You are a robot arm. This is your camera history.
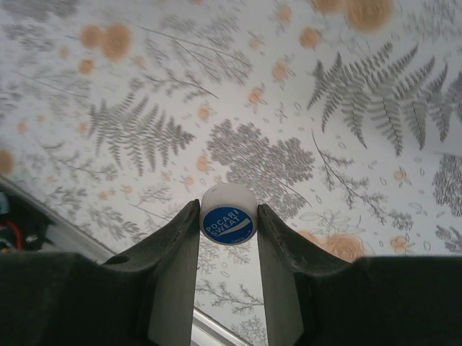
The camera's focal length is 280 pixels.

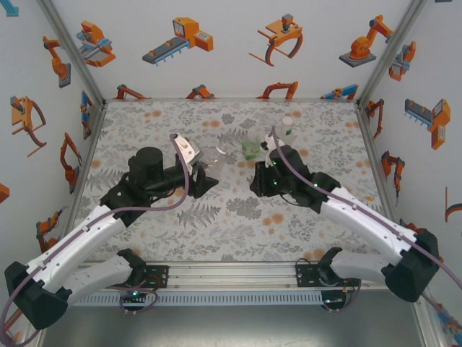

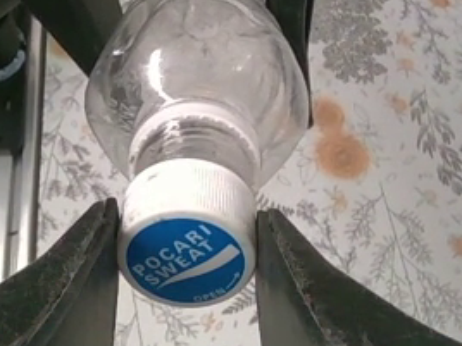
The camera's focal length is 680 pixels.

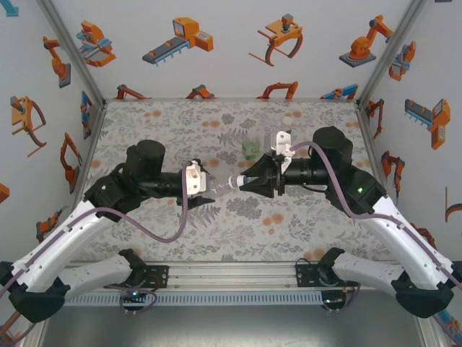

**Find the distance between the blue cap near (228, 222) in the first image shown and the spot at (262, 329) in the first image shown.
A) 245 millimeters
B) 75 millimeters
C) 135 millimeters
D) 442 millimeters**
A) 245 millimeters

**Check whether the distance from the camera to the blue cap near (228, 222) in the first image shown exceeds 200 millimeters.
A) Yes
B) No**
B) No

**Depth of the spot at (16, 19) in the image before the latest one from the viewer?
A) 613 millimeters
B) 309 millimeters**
A) 613 millimeters

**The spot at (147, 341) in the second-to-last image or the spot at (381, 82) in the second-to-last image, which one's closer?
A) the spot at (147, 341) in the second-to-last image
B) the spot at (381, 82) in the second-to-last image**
A) the spot at (147, 341) in the second-to-last image

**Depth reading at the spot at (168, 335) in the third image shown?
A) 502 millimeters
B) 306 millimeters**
A) 502 millimeters

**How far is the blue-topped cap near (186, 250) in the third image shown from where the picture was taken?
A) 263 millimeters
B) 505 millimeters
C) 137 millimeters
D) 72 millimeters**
C) 137 millimeters

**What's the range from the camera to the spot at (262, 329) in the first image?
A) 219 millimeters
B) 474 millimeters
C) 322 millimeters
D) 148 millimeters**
C) 322 millimeters

